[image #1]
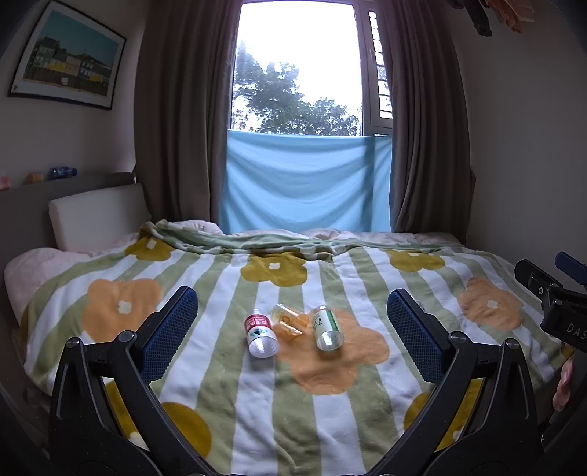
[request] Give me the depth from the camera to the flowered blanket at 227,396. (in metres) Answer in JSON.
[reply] {"value_m": 0.30}
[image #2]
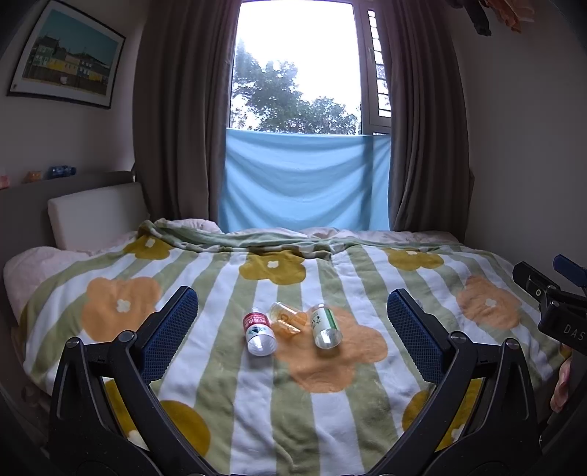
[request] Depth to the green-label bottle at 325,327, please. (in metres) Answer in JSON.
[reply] {"value_m": 0.44}
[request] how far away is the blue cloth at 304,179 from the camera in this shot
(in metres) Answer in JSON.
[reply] {"value_m": 1.33}
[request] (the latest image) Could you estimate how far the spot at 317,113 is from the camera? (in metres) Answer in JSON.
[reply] {"value_m": 1.29}
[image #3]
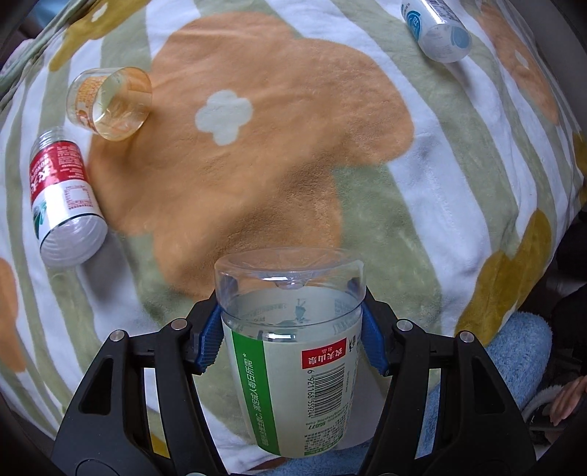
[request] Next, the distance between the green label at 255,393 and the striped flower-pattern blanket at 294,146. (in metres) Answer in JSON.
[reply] {"value_m": 0.14}
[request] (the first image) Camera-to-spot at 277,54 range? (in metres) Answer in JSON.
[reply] {"value_m": 1.17}
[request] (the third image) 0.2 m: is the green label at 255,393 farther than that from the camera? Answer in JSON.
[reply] {"value": false}
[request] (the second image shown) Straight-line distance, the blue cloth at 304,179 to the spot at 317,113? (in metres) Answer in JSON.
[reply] {"value_m": 0.43}
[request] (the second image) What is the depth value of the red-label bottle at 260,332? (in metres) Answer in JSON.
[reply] {"value_m": 0.41}
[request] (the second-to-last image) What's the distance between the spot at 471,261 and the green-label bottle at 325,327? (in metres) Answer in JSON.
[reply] {"value_m": 0.66}
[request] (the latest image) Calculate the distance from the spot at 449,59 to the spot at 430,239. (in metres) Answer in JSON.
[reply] {"value_m": 0.19}
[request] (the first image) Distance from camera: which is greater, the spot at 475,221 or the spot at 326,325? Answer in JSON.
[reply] {"value": "spot at 475,221"}
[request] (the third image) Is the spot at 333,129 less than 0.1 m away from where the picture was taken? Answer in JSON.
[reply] {"value": false}
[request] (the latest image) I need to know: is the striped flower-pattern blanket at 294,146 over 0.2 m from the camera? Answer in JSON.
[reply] {"value": false}
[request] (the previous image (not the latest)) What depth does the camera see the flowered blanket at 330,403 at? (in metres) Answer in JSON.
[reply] {"value_m": 0.30}
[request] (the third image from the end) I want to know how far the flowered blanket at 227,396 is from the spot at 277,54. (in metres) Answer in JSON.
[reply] {"value_m": 1.66}
